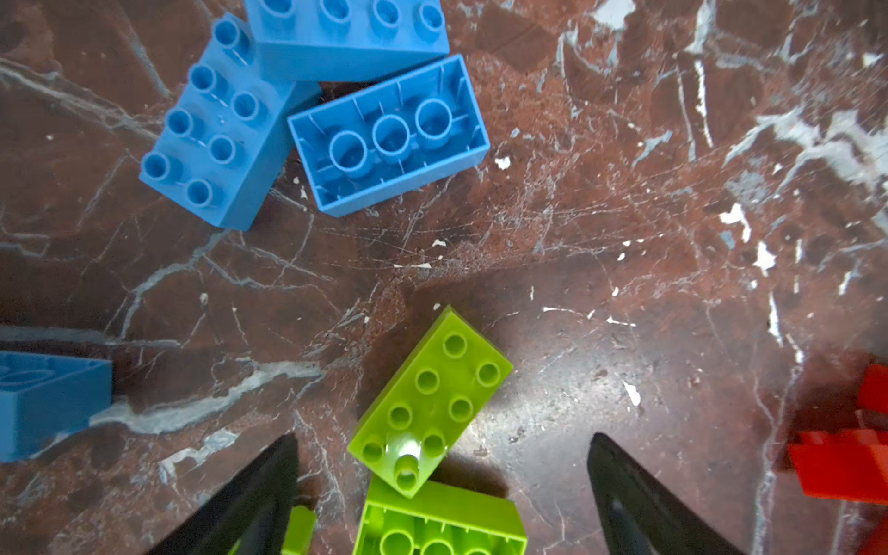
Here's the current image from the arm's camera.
Operator: Is the strip of image to the left of the blue lego seen at (214, 163) wider than the strip to its right?
a: no
b: yes
Robot: a
Operator: The arm sets a ruler down so it separates the small lime green lego seen at (448, 378) from the blue lego seen at (214, 163). Which side of the ruler is the blue lego seen at (214, 163) on in the image, left or right?
a: right
b: left
Robot: b
